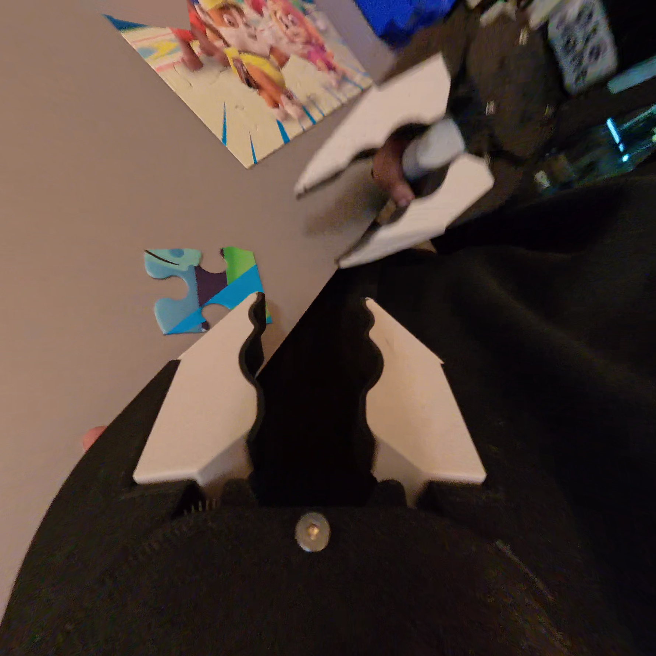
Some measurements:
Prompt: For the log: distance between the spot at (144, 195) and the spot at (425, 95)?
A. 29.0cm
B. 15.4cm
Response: B

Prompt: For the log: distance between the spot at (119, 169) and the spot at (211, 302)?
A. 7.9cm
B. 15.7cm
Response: A

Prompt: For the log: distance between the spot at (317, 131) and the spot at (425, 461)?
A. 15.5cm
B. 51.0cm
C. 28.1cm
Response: C

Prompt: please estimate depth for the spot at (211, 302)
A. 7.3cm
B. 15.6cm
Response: B

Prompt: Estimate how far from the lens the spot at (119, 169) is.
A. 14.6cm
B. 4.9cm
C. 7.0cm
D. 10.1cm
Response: A

